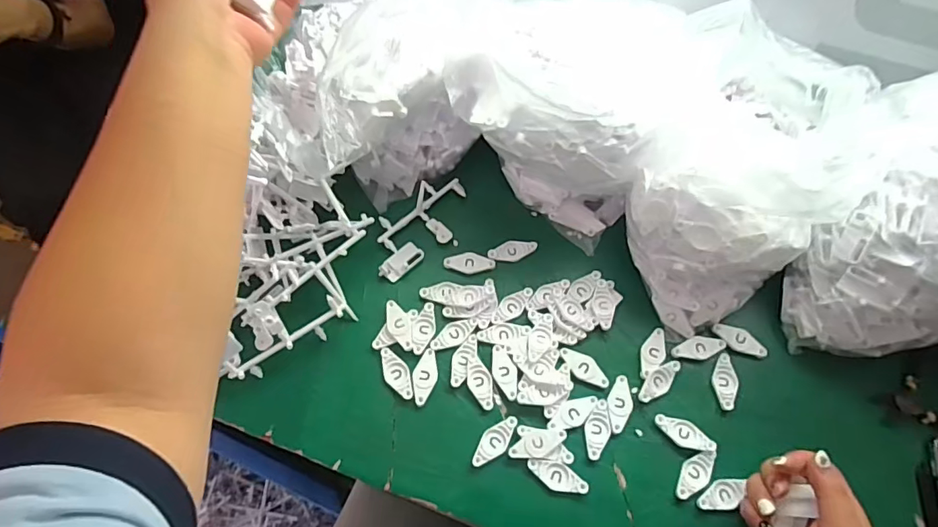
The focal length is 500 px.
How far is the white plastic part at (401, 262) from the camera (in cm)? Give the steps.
Edges: (380, 276), (416, 246)
Physical size ≈ 5.1 cm
Size in the image = √((416 − 380)² + (276 − 246)²) = 47 px
Distance from the camera = focal length × physical size / size in the image = 500 × 5.1 / 47 = 54.3 cm
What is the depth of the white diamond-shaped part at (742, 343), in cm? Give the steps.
Edges: (710, 329), (767, 351)
Physical size ≈ 6.2 cm
Size in the image = √((767 − 710)² + (351 − 329)²) = 61 px
Distance from the camera = focal length × physical size / size in the image = 500 × 6.2 / 61 = 50.8 cm
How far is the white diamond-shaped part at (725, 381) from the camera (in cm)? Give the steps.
Edges: (717, 360), (734, 408)
Physical size ≈ 5.1 cm
Size in the image = √((734 − 717)² + (408 − 360)²) = 51 px
Distance from the camera = focal length × physical size / size in the image = 500 × 5.1 / 51 = 50.0 cm
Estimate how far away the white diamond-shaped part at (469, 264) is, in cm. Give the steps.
Edges: (443, 263), (495, 263)
Physical size ≈ 5.7 cm
Size in the image = 495 − 443 = 52 px
Distance from the camera = focal length × physical size / size in the image = 500 × 5.7 / 52 = 54.8 cm
